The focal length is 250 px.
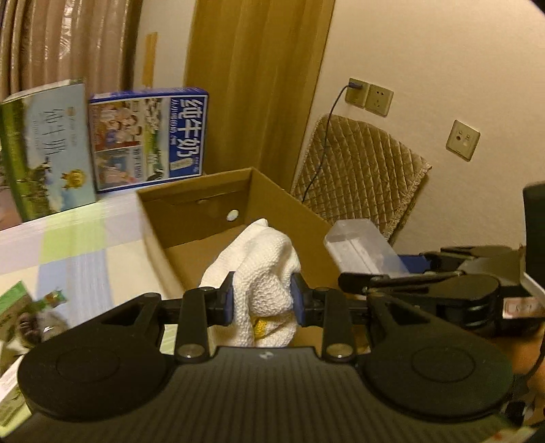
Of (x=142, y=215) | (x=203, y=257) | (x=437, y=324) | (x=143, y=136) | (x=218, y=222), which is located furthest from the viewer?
(x=143, y=136)

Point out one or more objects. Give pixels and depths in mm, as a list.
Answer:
- white knitted cloth (262, 269): 137 mm
- checked tablecloth (68, 239): 389 mm
- open cardboard box (191, 201): 408 mm

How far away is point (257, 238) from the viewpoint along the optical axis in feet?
0.514

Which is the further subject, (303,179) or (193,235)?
(303,179)

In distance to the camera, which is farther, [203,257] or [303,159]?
[303,159]

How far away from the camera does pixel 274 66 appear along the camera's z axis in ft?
2.339

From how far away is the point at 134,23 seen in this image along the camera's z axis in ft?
2.990

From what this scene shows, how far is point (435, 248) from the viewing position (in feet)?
2.184

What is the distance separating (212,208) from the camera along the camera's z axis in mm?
444

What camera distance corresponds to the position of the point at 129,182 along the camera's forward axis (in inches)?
21.82

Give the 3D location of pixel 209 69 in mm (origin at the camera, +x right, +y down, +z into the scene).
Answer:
(-154, -397, 598)

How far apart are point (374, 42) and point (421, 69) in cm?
18.8

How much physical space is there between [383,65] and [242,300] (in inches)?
32.70

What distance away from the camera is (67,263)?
0.345m

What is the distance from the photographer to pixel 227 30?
21.70 inches

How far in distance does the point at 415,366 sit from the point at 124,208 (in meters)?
0.576

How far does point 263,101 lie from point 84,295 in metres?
0.732

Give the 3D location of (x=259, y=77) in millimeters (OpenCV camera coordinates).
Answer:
(-20, -430, 707)
